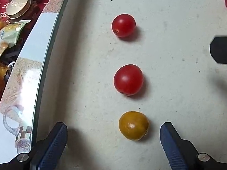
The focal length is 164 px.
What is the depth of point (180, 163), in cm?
7.3
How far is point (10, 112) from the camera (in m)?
0.138
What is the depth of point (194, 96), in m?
0.132
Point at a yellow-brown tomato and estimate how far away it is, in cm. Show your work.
Position in the image: (134, 125)
Edges: (123, 135), (144, 114)
Span in pixels = √((144 - 123)² + (135 - 114)²) = 30 px
Actual span ≈ 2.1 cm
Depth = focal length × actual span / span in pixels = 164 × 2.1 / 30 = 11.5 cm
